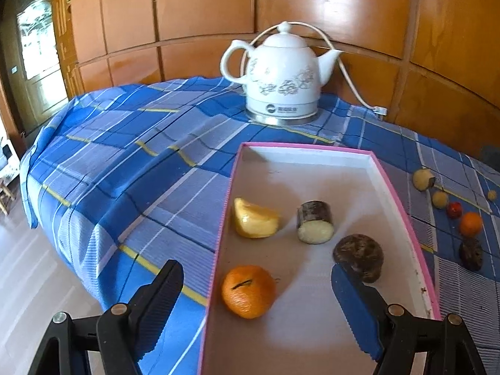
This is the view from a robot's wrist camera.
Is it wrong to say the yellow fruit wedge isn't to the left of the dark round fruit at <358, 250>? yes
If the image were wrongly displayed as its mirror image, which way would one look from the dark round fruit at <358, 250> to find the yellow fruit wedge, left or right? right
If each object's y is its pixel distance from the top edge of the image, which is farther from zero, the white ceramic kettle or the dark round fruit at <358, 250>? the dark round fruit
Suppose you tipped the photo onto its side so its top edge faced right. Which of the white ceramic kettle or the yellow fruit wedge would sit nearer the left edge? the yellow fruit wedge
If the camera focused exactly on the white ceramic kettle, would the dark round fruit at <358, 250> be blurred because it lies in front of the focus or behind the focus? in front of the focus
